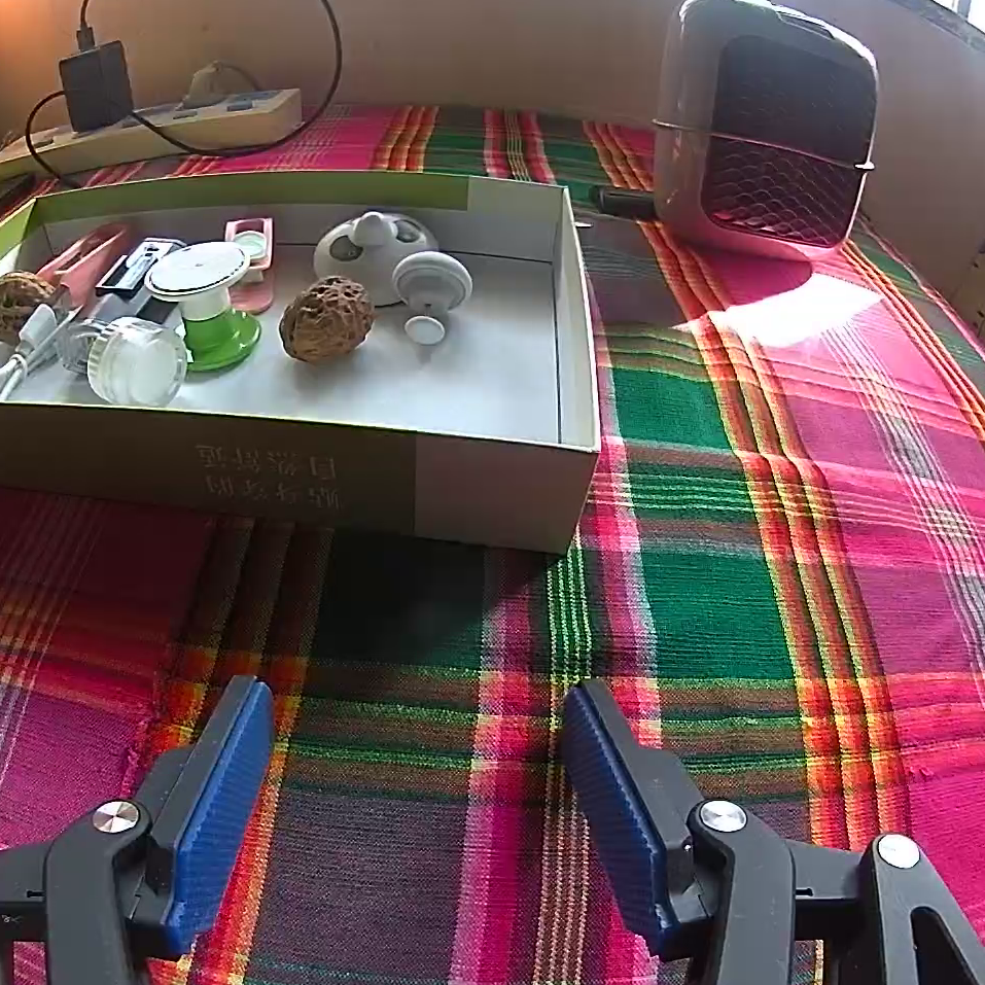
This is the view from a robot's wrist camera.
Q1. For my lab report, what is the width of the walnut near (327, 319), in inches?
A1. about 1.2 inches

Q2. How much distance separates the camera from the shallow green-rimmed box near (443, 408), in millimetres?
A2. about 181 millimetres

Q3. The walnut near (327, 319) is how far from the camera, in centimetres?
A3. about 17.5 centimetres

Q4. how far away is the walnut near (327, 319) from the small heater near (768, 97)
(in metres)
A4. about 0.221 metres

